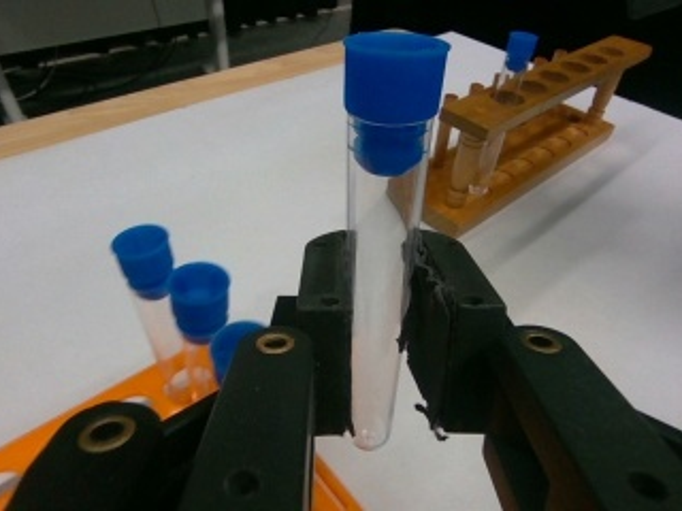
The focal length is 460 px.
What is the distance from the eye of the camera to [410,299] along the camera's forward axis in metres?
0.090

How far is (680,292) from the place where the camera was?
0.986 feet

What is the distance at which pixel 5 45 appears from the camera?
1.402 m

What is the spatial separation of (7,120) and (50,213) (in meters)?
1.622

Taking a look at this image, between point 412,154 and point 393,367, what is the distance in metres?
0.049

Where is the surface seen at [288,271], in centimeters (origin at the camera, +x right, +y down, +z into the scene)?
(-3.3, 1.0, 29.1)

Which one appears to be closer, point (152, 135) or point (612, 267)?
point (612, 267)

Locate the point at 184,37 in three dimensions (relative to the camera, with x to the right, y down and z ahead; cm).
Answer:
(-73.2, -102.0, 214.5)

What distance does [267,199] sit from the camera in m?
0.344

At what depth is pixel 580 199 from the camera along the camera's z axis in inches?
14.54

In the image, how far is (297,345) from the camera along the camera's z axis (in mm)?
70

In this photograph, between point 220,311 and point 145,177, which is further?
point 145,177

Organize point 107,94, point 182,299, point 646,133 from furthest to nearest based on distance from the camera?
point 107,94 > point 646,133 > point 182,299

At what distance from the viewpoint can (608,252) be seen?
0.324 metres

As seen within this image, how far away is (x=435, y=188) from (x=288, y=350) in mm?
290

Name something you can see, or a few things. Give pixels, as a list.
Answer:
- clear test tube (376, 265)

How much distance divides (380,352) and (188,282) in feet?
0.193

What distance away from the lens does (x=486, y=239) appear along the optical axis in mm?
326
